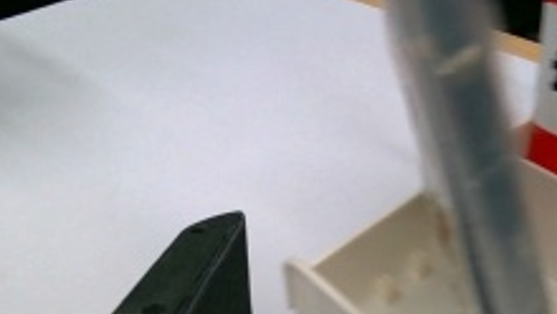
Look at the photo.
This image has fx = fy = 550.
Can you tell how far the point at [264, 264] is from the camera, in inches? approximately 12 inches
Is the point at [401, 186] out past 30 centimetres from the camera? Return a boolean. true
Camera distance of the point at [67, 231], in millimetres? approximately 354 millimetres
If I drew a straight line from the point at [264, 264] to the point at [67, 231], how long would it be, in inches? approximately 5 inches
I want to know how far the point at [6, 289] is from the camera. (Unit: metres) approximately 0.32 metres
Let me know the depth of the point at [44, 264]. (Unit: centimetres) approximately 33 centimetres
